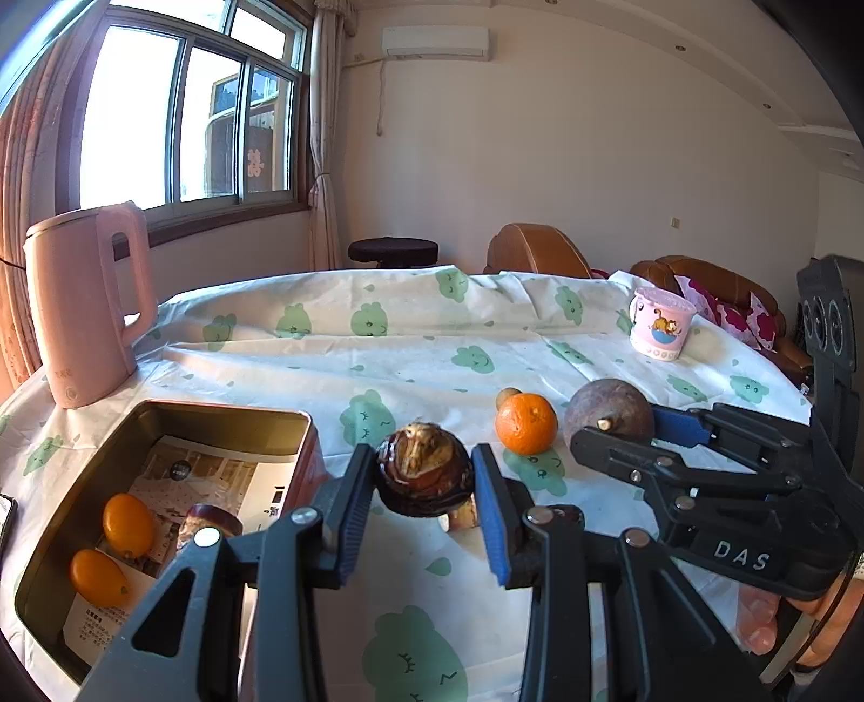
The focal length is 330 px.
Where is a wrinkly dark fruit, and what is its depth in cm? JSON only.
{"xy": [424, 476], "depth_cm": 10.5}
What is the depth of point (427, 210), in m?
2.312
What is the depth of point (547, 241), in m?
1.344
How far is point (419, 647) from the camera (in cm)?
11.0
